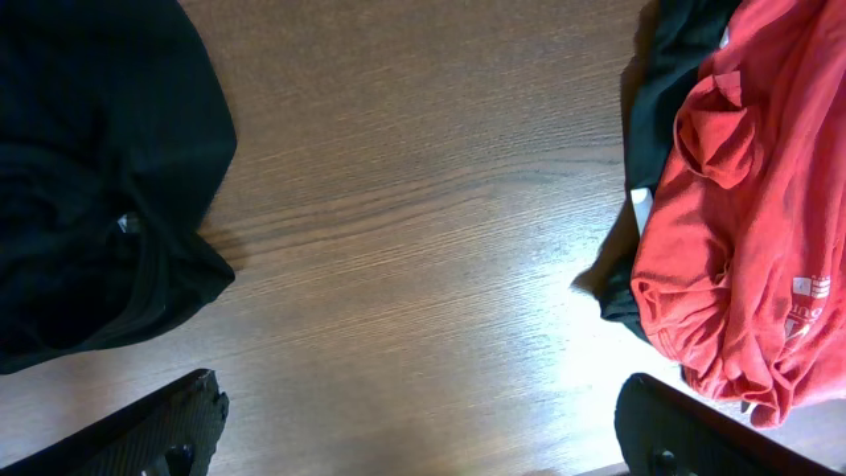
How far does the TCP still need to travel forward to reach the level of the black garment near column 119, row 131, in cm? 20.0 cm.
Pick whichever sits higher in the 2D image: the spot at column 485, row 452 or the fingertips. The fingertips.
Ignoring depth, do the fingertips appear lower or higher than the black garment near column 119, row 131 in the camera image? Lower.
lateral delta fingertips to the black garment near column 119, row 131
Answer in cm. Left 19.2 cm.
